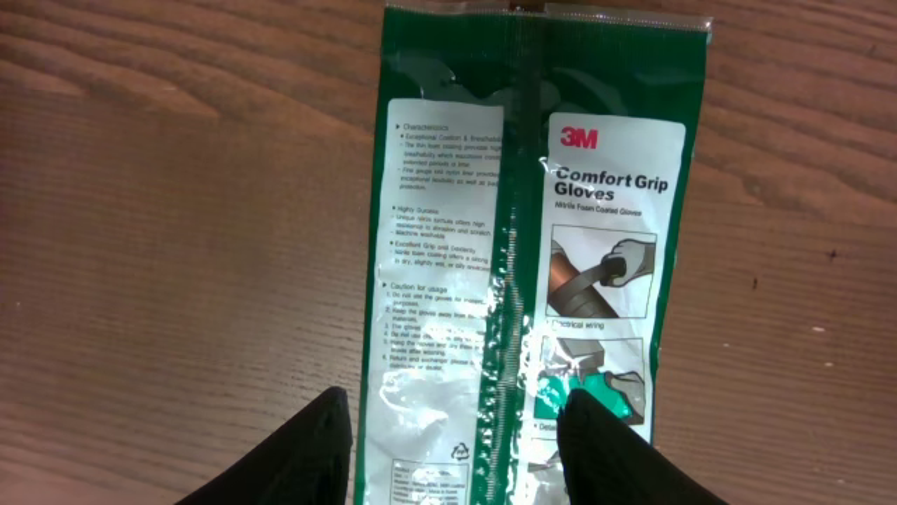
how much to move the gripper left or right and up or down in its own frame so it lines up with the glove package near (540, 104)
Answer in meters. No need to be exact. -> 0.04 to the right, then 0.04 up
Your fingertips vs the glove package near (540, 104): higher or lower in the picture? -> lower
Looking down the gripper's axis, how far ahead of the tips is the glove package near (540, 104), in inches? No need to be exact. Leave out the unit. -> 5
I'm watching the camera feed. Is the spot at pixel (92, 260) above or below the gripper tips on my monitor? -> above
